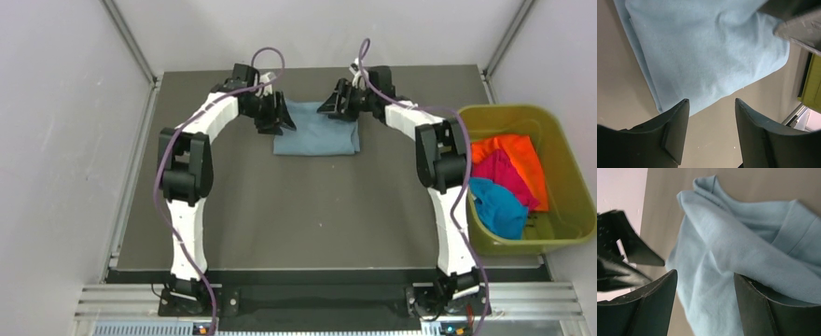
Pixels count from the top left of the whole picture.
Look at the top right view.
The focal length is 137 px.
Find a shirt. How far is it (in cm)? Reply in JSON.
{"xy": [701, 45], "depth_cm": 16.1}
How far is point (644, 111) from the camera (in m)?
0.178
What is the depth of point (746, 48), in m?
0.194
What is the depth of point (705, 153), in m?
0.300
